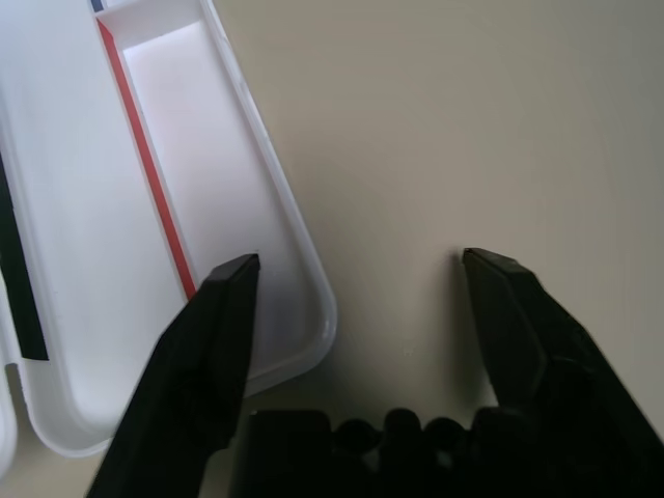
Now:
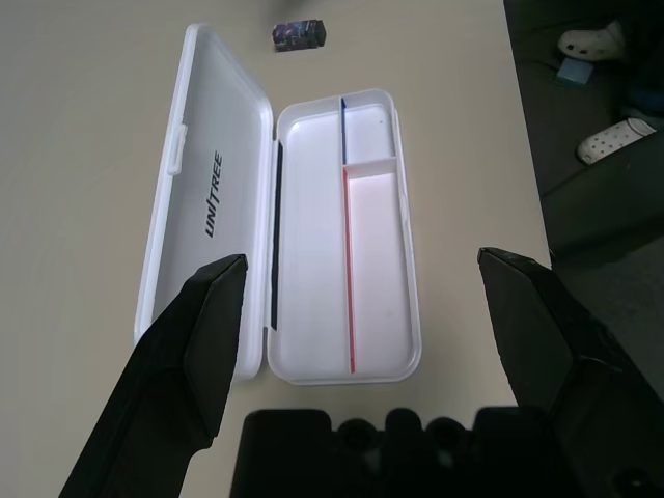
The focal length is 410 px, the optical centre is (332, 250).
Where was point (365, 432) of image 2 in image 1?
on the gripper
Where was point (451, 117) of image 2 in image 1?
out of view
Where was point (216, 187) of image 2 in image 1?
out of view
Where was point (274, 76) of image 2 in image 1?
out of view
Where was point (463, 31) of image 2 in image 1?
out of view
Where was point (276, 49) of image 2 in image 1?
out of view
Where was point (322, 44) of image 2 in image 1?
out of view
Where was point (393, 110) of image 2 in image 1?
out of view
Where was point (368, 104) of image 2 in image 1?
out of view
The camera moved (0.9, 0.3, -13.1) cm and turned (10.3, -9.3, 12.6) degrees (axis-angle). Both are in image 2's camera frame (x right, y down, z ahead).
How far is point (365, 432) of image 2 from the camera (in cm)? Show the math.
Match in image 1: it moves with the camera, so can't triangulate
Depth by eye ≈ 6.7 cm
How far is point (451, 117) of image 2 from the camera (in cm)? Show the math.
Match in image 1: out of view, so can't triangulate
Depth by eye ≈ 28.4 cm
